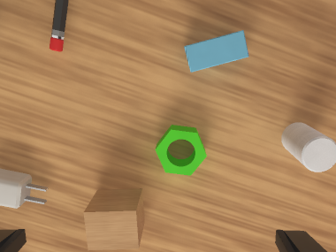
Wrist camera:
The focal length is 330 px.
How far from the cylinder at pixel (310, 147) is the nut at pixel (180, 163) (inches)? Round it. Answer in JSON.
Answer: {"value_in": 4}
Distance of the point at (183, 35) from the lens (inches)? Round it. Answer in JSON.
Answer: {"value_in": 11}
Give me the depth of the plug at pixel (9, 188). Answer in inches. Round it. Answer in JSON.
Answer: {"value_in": 11}
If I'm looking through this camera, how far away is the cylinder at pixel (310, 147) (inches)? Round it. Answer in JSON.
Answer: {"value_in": 10}
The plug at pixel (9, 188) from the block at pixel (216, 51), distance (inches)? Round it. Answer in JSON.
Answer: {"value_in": 8}
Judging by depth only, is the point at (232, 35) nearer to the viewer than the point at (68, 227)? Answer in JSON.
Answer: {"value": true}
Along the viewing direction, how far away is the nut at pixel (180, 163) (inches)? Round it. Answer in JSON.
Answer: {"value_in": 11}
